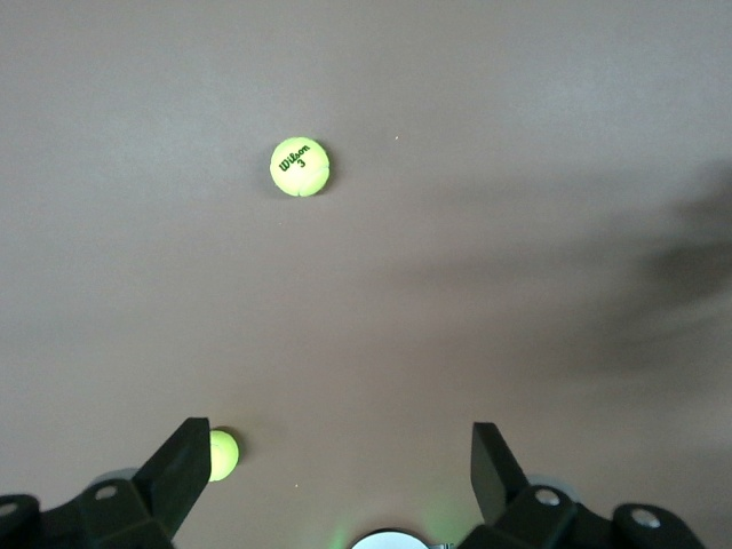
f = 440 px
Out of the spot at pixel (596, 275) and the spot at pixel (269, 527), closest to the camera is the spot at pixel (596, 275).
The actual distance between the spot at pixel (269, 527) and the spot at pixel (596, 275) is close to 0.62 metres.
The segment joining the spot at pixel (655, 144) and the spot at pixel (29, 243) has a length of 0.82 metres.
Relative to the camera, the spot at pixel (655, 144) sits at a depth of 0.56 metres.
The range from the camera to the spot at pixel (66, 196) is 0.56 metres.
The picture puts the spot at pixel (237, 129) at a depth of 0.54 metres.
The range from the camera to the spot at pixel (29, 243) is 0.57 metres.
